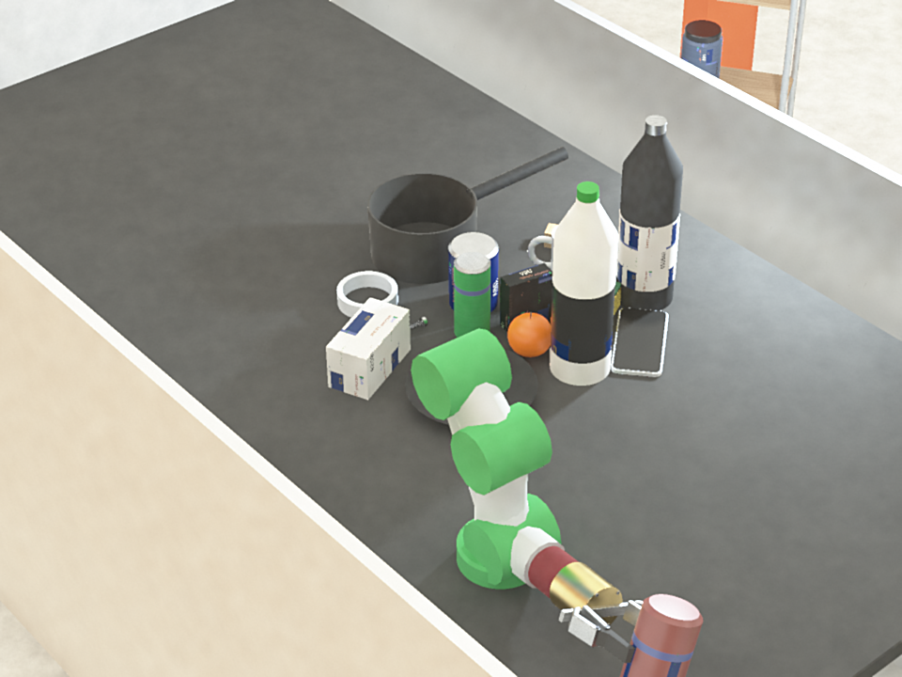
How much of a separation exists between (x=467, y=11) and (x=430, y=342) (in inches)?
36.06

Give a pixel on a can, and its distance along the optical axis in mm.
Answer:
[472, 292], 2782 mm

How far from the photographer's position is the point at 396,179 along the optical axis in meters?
3.025

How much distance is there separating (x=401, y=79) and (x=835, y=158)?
2.842 ft

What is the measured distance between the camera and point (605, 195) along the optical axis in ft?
10.340

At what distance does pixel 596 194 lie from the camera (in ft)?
8.537

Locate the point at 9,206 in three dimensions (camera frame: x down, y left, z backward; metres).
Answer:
(-0.215, 0.720, -3.137)

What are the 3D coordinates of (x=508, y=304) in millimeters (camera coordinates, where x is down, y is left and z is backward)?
(-50, -85, -2827)

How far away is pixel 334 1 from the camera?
12.698 ft

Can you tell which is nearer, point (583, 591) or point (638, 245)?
point (583, 591)

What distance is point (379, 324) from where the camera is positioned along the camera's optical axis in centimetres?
275.8

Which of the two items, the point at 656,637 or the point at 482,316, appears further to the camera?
the point at 482,316

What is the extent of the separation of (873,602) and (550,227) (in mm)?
878

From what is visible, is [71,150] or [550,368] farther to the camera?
[71,150]

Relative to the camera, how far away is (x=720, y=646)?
2.366 metres

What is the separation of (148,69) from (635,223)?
3.632 ft

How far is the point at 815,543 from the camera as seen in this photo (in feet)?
8.229

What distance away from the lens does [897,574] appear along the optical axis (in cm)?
246.1
